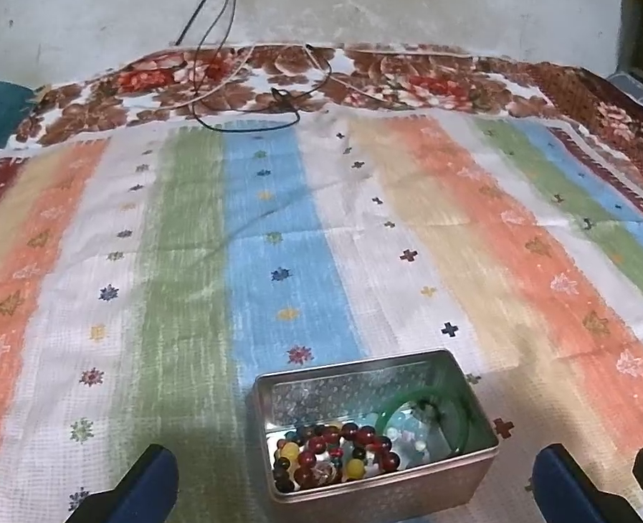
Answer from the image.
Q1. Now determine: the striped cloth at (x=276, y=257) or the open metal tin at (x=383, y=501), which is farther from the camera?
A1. The striped cloth.

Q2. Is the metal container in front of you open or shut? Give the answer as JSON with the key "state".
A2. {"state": "open"}

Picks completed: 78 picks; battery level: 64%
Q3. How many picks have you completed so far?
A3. 78 picks

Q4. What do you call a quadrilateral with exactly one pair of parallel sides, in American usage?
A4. A trapezoid

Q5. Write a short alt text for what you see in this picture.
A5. Metal tin of beads on striped cloth

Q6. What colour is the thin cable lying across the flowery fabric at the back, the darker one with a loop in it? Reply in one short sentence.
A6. The darker looped cable is black.

